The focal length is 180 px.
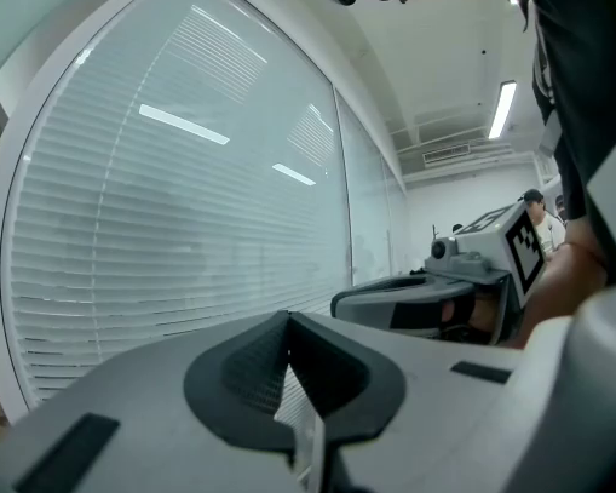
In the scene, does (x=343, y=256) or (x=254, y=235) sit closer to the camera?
(x=254, y=235)

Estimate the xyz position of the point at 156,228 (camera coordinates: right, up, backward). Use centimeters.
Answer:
(-28.1, 2.7, -27.4)

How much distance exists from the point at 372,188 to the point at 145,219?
1.41 meters

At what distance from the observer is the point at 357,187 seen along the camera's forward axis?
42.37 inches

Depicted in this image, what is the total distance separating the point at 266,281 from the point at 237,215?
0.641 ft

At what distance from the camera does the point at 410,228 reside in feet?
11.70

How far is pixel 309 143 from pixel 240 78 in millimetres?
363

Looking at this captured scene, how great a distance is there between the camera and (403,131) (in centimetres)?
276.8

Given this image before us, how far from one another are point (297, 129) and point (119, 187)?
2.030 ft

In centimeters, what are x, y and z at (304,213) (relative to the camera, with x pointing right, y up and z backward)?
(-1.2, 11.4, -62.9)

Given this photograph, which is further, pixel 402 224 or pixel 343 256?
pixel 402 224

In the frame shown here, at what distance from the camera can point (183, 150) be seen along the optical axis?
0.999 feet

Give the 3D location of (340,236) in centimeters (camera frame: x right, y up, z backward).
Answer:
(15.0, 4.3, -83.6)

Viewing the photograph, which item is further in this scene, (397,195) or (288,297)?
(397,195)

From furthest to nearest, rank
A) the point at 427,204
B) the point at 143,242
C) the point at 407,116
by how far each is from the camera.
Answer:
the point at 427,204 → the point at 407,116 → the point at 143,242

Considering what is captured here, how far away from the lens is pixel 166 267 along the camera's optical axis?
29.0 cm

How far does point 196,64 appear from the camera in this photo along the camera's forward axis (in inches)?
11.52

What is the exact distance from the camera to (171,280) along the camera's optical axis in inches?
11.66

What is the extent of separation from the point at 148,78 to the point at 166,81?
0.04m

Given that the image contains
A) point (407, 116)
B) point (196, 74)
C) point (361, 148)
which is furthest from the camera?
point (407, 116)

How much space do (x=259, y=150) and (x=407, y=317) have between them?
528 mm

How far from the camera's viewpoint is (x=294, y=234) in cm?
58.3

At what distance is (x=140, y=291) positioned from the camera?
0.821 feet
